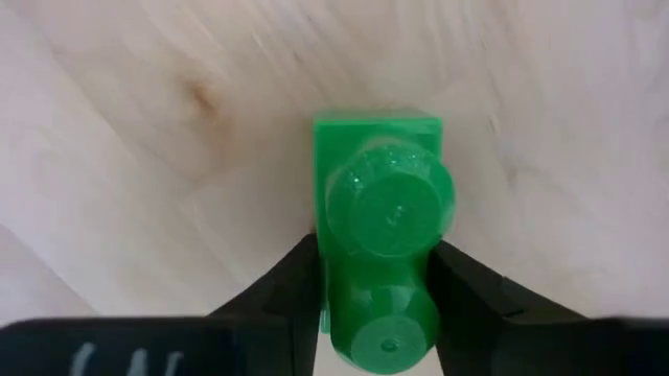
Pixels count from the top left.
The spot at pixel 240,186 or the green brick seen at 382,230, farther from camera?
Answer: the spot at pixel 240,186
Taking 3 inches as the threshold, is the spot at pixel 526,191 beyond it from the camera? (yes/no)
Answer: yes
Depth to the spot at pixel 198,260, please.
Answer: 4.4 inches
At what distance from the camera does the spot at pixel 161,185 appear?
Answer: 4.0 inches
